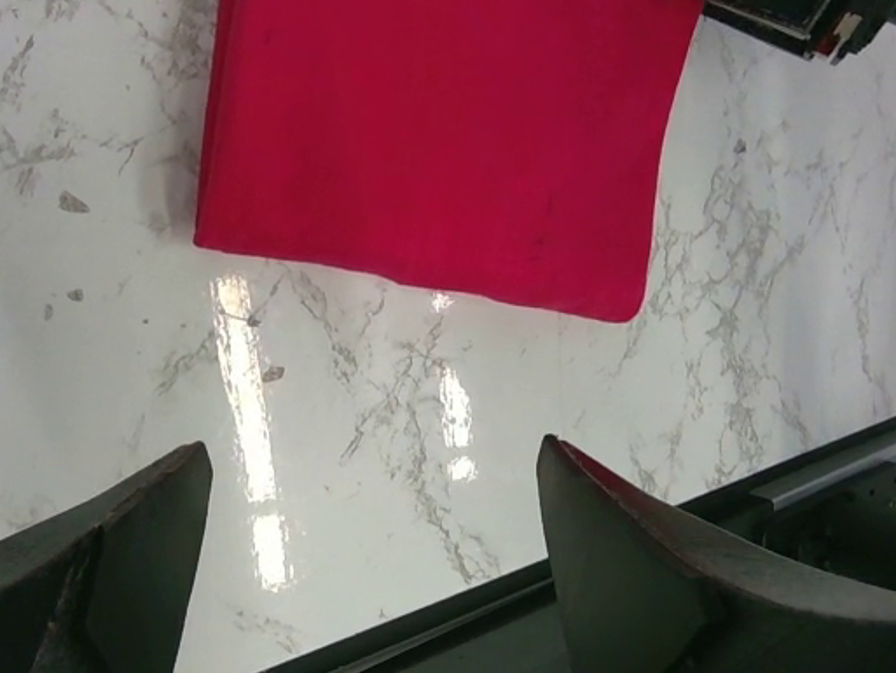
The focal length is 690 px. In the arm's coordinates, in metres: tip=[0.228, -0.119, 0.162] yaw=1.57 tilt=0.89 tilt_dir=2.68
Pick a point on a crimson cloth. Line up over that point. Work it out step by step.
Crimson cloth: pixel (441, 119)
Going straight down, the gripper lands at: (197, 381)
Error right in the image ≈ 0.100 m
Error up in the image ≈ 0.110 m
Image right, in the arm's axes = (cos(yaw), sin(yaw)) = (cos(1.57), sin(1.57)) = (0.001, 1.000)
Image up, in the arm's axes = (-sin(yaw), cos(yaw)) = (-1.000, 0.001)
Move = error right · image right + error up · image up = 0.100 · (0.001, 1.000) + 0.110 · (-1.000, 0.001) = (-0.110, 0.100) m
New position = tip + move = (0.228, -0.119) + (-0.110, 0.100) = (0.118, -0.019) m
Length of the move = √((-0.110)² + 0.100²) = 0.149 m
Lined up to begin with (within 0.02 m)? 0.149 ≥ 0.02, so no
